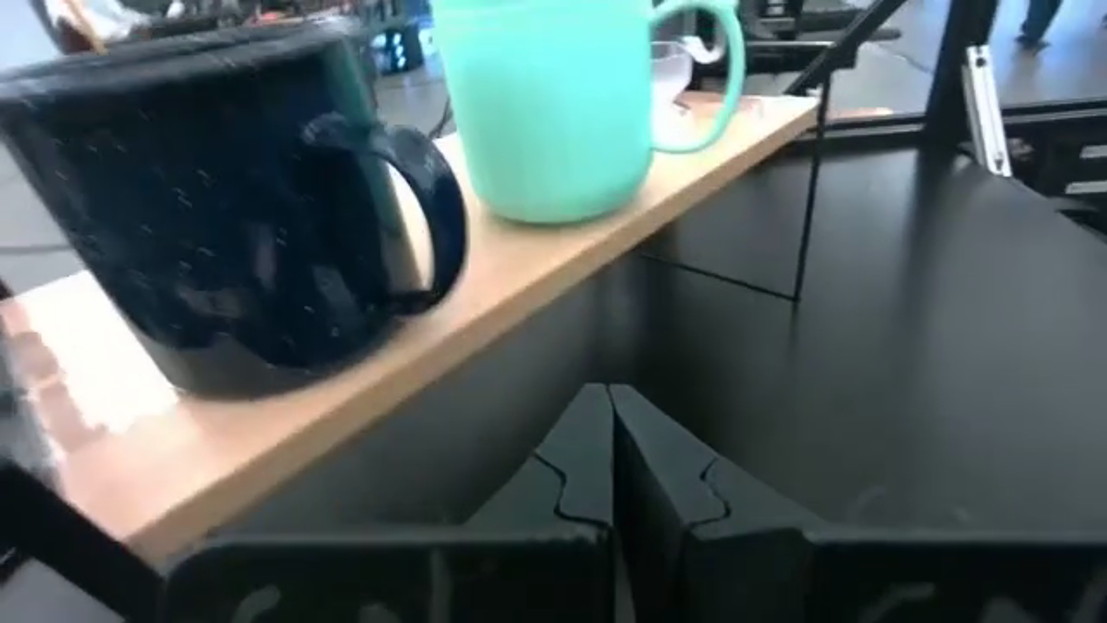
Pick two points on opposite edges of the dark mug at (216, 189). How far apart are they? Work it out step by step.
True size ≈ 8.2 cm
Edges: (93, 272), (367, 88)
Size in the image = √((367 - 93)² + (272 - 88)²) = 330 px
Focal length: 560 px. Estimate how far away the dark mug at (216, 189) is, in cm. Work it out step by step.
Depth = focal length × true size / size in the image = 560 × 8.2 / 330 = 13.9 cm
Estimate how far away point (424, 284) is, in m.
0.177
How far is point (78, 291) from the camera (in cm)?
23.7
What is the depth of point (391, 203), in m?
0.161
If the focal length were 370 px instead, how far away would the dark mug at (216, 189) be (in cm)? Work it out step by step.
Depth = focal length × true size / size in the image = 370 × 8.2 / 330 = 9.2 cm
